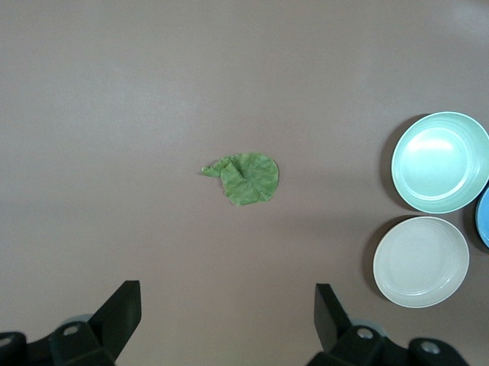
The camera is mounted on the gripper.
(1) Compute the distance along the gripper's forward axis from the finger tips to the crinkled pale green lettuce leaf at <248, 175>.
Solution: 16.9 in along the approach axis.
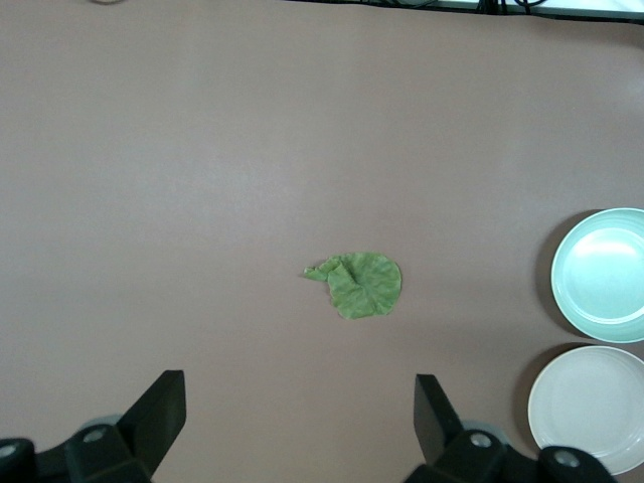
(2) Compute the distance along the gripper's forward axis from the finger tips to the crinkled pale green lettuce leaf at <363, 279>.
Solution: 17.4 in along the approach axis.
